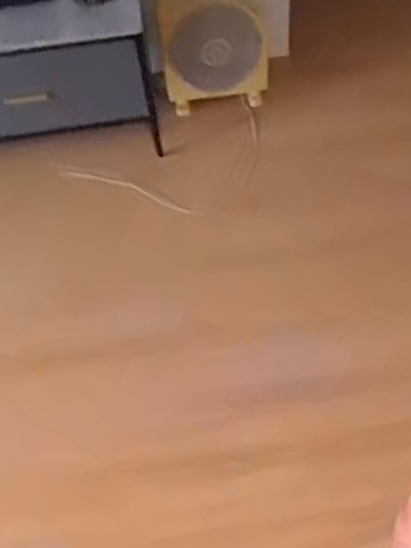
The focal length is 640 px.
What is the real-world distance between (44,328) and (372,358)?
0.833m

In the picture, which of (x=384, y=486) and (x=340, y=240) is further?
(x=340, y=240)

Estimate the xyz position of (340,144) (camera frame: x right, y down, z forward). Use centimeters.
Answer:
(34.8, -33.2, 163.0)

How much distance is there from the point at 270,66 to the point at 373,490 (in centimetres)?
118.5

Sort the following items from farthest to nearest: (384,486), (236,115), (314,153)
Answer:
(236,115), (314,153), (384,486)

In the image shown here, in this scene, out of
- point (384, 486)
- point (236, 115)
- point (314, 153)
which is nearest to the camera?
point (384, 486)

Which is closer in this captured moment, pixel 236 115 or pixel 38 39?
pixel 38 39

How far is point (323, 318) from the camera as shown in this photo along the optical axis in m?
1.626

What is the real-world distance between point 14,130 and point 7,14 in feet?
0.910

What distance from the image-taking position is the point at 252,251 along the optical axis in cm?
160.5

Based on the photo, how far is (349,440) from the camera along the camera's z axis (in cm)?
134.4

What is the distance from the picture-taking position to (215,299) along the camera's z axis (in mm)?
1645

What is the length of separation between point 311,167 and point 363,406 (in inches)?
23.78

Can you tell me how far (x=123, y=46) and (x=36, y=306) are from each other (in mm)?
676

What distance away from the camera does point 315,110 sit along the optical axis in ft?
5.128

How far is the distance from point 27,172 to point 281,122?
69.3 cm

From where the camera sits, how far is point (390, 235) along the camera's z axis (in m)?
1.651

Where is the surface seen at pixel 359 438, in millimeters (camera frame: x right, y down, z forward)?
(326, 346, 1347)

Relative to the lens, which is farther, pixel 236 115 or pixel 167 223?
pixel 236 115

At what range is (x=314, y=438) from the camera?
52.99 inches

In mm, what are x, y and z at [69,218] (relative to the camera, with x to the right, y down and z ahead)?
(-357, -145, 1701)

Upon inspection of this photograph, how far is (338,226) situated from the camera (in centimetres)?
162.0

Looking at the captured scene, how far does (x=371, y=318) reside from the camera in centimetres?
161.5
